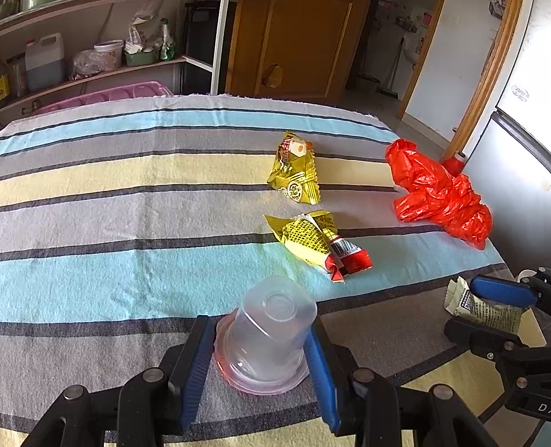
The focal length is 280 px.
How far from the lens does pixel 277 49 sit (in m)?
1.065

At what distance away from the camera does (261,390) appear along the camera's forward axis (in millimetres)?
101

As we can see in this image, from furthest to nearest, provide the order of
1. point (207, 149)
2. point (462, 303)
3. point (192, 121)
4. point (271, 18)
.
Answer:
point (271, 18) → point (192, 121) → point (207, 149) → point (462, 303)

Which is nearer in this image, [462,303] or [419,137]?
[462,303]

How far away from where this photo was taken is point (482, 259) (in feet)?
0.673

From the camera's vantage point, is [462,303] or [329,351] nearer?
[329,351]

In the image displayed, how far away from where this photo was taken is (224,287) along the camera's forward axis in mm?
138

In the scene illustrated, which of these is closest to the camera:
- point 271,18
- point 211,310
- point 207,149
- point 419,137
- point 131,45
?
point 211,310

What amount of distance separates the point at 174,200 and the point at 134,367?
11.2 centimetres

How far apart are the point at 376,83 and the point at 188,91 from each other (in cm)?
261.7

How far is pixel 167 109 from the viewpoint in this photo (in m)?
0.285

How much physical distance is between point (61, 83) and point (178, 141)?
986 mm

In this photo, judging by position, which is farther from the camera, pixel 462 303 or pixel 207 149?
pixel 207 149

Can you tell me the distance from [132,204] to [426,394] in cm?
19.0

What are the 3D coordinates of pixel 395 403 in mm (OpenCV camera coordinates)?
(34, 48, 58)

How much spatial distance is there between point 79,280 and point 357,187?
22.1 cm

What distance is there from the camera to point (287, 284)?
3.78 inches

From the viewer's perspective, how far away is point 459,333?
0.133 metres

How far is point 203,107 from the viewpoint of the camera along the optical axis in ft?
0.984

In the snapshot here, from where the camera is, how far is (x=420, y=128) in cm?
221.6

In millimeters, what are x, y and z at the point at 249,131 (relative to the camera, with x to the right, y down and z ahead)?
(-26, -95, 271)

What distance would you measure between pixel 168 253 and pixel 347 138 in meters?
0.252

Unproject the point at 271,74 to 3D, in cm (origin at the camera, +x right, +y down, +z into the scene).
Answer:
(-1.2, -69.7, 114.6)
